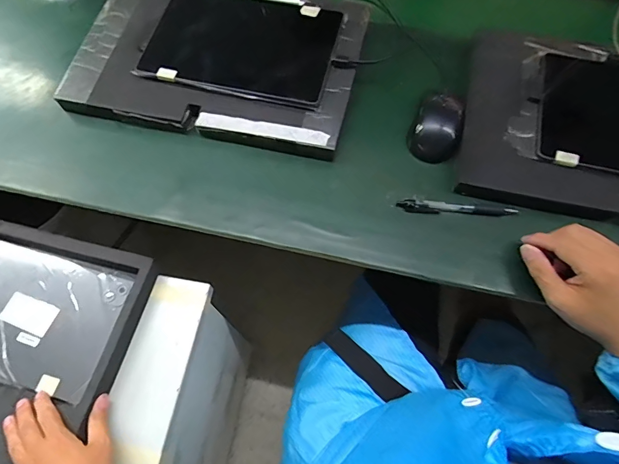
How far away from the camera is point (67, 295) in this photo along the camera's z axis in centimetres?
54.1

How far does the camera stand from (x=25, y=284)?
540mm

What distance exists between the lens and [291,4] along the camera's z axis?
1.844ft

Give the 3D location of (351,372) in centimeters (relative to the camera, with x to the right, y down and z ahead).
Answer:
(5.7, 19.3, 53.9)

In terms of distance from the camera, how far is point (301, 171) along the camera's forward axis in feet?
1.635

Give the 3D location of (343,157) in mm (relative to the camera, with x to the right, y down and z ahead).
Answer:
(44, -96, 507)

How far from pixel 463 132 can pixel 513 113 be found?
65 mm

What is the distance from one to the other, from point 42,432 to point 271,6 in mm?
624

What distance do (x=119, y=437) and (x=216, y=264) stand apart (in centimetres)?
60.1

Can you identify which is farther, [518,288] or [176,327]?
[176,327]

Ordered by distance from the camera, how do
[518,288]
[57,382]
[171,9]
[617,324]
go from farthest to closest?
[171,9] > [57,382] > [518,288] > [617,324]

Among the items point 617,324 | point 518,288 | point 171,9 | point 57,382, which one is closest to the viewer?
point 617,324

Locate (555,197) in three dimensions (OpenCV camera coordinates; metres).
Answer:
(0.282, -0.039, 0.459)

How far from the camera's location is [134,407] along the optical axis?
508mm

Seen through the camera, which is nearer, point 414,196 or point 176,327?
point 414,196

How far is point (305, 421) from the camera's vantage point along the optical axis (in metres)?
0.528

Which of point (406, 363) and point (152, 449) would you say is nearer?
point (152, 449)

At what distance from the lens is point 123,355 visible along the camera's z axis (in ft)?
1.709

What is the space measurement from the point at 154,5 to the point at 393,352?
0.606 meters

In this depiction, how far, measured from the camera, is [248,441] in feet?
3.261

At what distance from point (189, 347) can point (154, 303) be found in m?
0.083

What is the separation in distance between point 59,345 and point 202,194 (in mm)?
285

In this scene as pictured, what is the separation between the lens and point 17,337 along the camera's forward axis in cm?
51.4
